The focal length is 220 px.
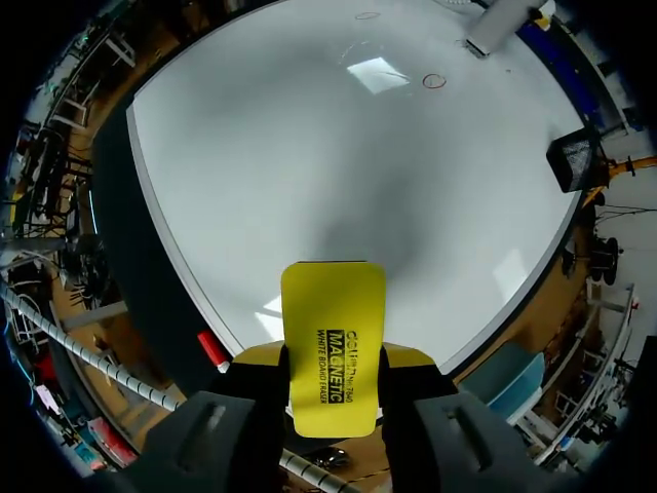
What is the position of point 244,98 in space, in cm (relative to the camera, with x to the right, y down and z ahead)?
(-9.5, -16.4, 17.4)

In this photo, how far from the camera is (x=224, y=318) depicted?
17.8 centimetres

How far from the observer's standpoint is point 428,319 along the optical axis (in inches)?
7.14

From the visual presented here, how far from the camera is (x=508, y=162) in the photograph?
178 millimetres

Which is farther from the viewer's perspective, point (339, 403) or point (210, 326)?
point (210, 326)

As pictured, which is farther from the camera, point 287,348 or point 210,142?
point 210,142

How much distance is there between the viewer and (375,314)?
3.58 inches

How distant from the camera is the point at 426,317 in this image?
18.1 cm

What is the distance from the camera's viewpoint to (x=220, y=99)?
0.568 ft

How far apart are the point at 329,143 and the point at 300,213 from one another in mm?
69

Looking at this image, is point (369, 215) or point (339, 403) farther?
point (369, 215)

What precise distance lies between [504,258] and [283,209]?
0.23m

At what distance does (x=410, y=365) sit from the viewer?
77 mm

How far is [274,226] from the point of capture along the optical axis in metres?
0.18

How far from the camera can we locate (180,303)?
17.9 cm

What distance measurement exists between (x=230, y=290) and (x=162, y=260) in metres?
0.09

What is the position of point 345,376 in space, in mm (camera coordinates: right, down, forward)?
(5, 58, 89)

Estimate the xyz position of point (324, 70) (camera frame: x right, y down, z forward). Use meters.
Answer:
(-0.010, -0.196, 0.174)

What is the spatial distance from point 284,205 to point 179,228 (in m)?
0.11

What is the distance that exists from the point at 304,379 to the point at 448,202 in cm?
18.4

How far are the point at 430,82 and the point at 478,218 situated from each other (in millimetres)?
165
